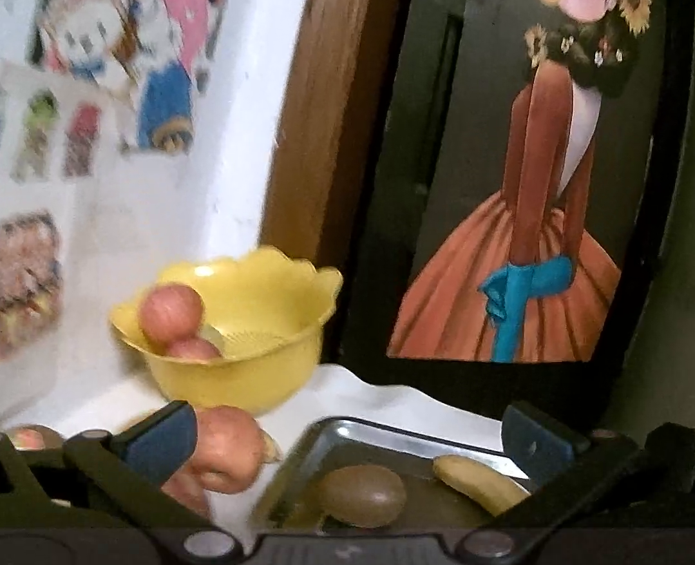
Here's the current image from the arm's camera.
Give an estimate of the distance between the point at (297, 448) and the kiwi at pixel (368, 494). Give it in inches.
4.0
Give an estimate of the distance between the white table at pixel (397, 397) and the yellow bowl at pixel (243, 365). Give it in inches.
9.3
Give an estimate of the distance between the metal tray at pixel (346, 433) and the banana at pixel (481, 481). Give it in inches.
5.6
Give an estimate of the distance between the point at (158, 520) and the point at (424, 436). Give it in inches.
16.3
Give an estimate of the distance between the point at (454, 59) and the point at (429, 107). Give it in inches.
4.1
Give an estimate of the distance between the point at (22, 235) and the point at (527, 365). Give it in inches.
39.4
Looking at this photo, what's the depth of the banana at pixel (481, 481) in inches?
14.4
